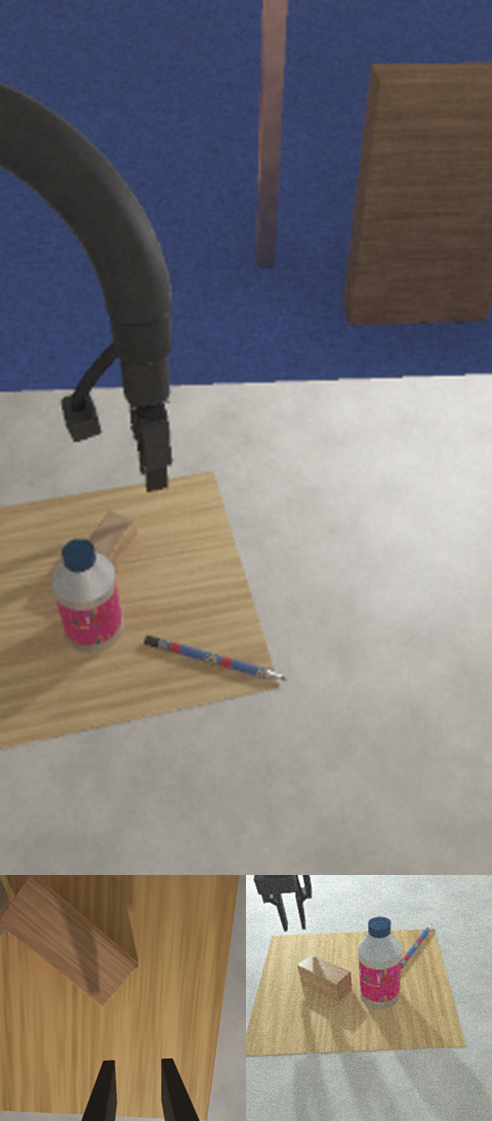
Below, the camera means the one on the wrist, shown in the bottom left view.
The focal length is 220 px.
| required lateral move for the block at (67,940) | Left. |
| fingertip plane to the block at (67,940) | 3.5 cm. |
